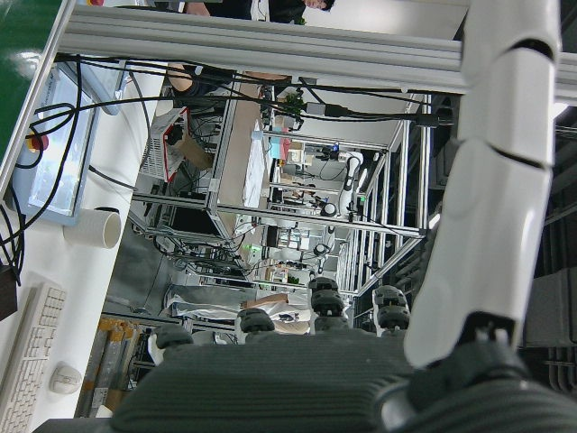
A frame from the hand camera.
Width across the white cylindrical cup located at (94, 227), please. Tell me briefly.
Somewhere near 8.0 cm.

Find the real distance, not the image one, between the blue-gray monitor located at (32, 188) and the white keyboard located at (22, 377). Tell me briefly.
They're about 36.6 cm apart.

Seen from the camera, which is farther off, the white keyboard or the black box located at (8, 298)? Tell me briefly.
The white keyboard is deeper.

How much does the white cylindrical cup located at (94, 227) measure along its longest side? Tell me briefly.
Looks like 11.4 cm.

